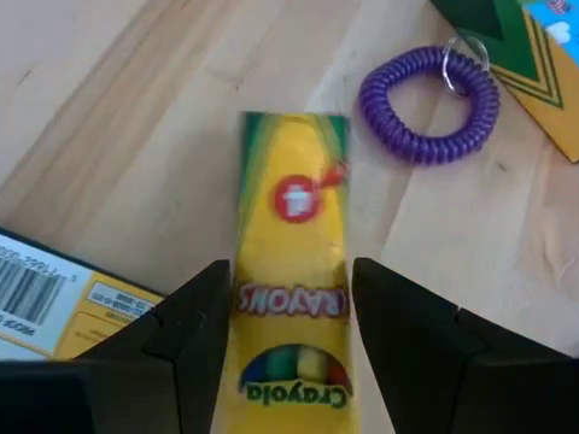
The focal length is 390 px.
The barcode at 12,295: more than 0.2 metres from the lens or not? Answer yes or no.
no

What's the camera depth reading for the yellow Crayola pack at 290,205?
0.112 metres

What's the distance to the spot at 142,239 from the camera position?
0.124 metres

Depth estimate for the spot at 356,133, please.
0.150 metres

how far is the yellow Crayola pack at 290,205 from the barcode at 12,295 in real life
0.081 metres

